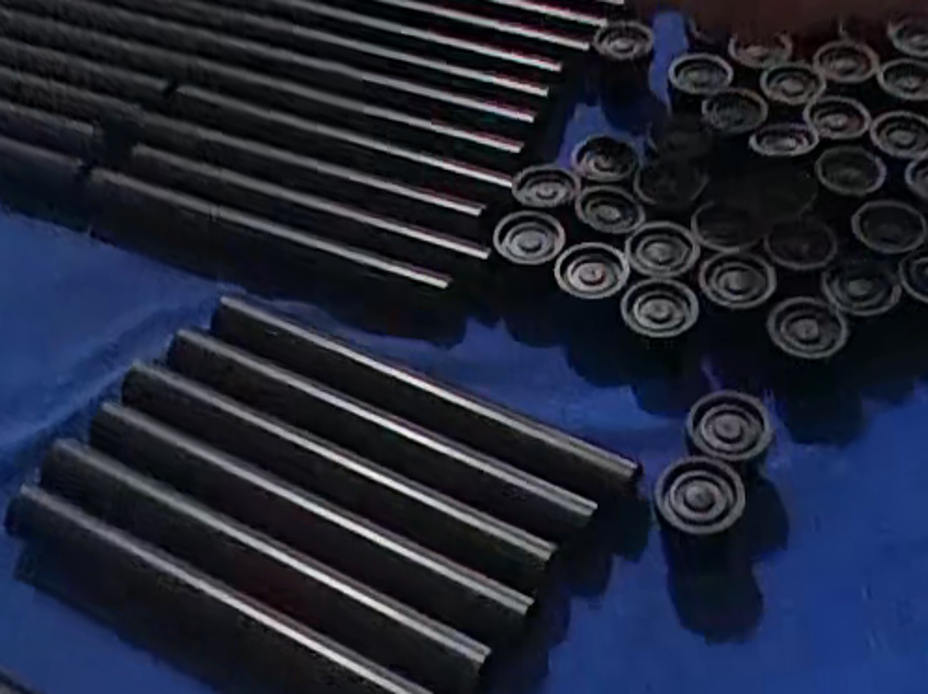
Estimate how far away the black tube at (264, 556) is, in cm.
42.9
